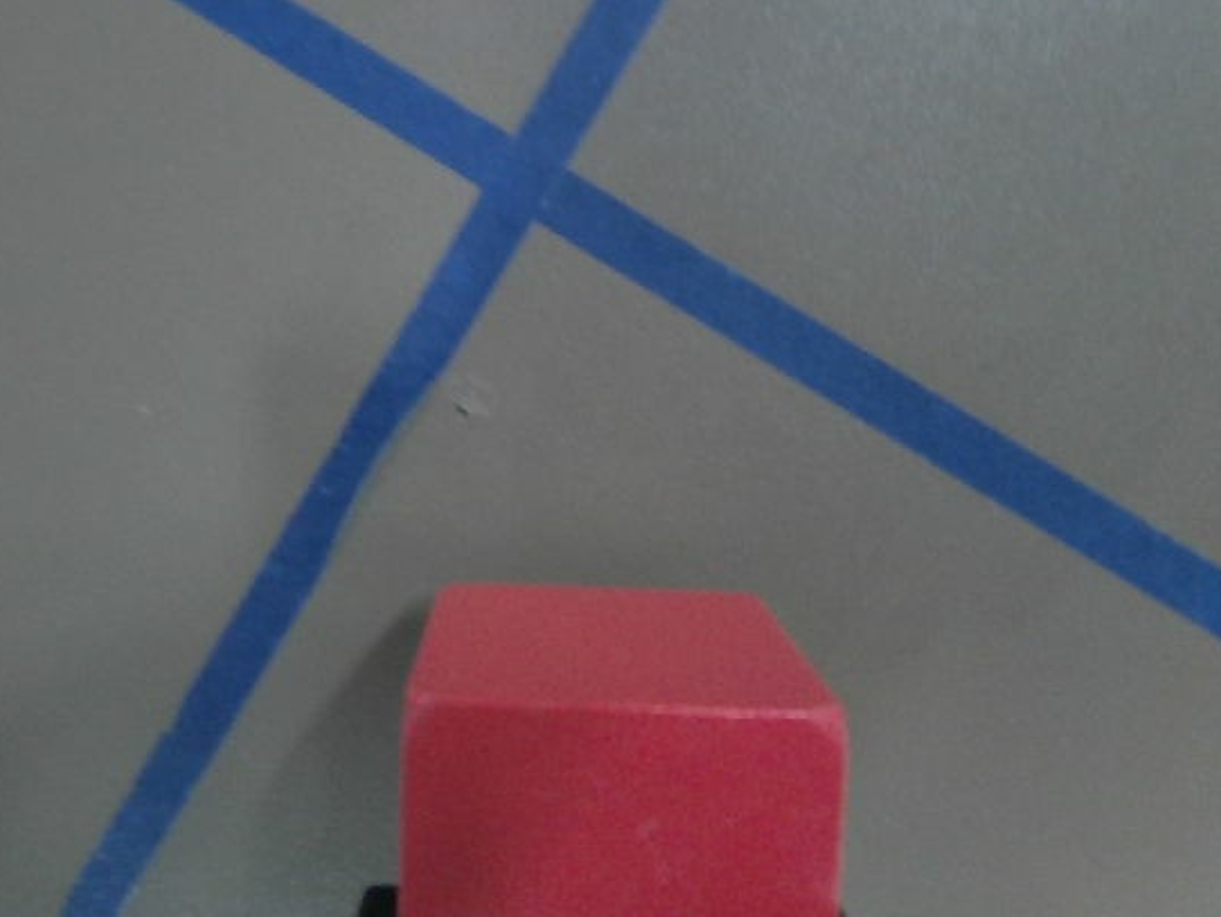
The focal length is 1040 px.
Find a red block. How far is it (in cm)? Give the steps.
Position in the image: (620, 753)
Endpoints: (404, 751), (845, 751)
Apparent size = 845 − 404 = 441 px
Actual size ≈ 4.8 cm
Depth = focal length × actual size ÷ apparent size = 1040 × 4.8 ÷ 441 = 11.3 cm
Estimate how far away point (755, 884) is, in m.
0.12
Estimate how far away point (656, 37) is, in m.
0.17
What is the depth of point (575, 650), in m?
0.13
